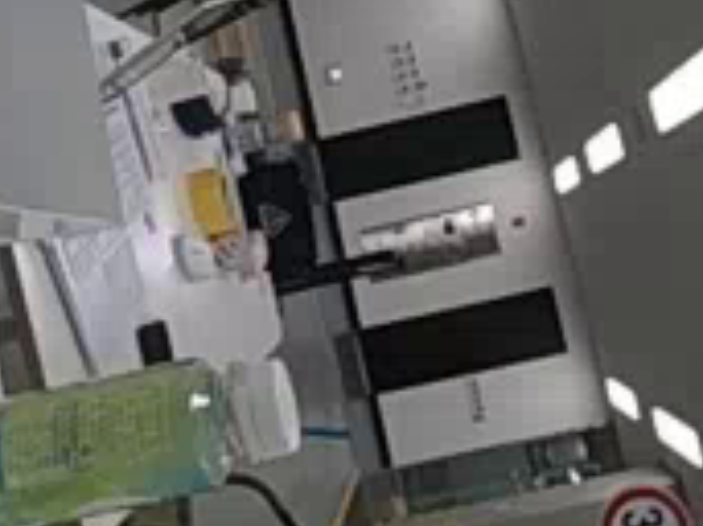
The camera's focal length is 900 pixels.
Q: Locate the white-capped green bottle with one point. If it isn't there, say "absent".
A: <51, 449>
